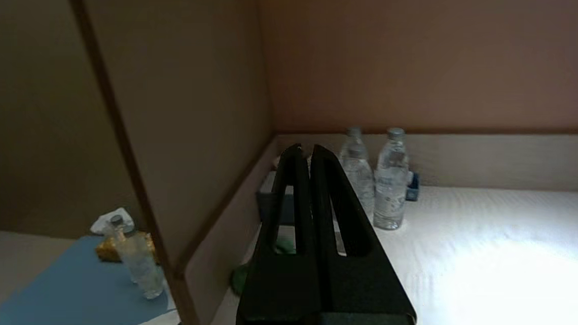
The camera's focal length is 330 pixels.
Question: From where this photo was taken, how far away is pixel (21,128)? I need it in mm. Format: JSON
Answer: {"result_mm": 997}

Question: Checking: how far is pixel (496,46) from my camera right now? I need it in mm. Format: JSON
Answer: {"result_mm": 731}

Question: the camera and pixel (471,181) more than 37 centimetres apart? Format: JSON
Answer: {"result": true}

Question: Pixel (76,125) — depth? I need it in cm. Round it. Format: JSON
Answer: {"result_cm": 99}

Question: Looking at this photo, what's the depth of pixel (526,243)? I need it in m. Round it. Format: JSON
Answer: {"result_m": 0.68}

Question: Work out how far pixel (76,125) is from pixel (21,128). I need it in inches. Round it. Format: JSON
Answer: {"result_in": 7}

